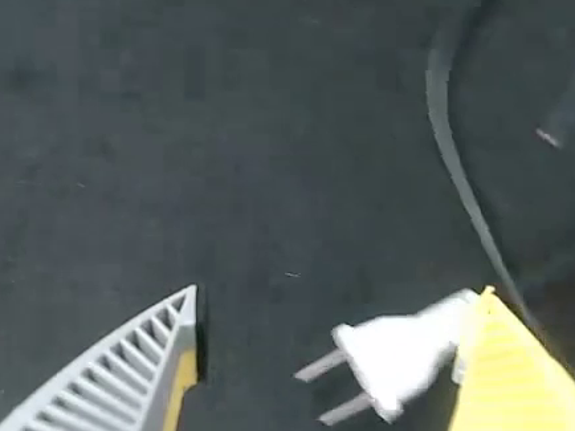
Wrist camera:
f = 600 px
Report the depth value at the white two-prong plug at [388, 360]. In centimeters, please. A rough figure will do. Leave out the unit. 16
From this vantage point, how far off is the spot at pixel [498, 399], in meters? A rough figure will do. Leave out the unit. 0.10
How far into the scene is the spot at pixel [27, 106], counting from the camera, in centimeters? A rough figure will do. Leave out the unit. 21
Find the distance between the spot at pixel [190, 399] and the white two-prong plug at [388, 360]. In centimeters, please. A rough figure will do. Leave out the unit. 6
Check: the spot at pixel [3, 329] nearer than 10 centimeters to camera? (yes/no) No
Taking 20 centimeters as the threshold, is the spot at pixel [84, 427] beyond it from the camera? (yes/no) No
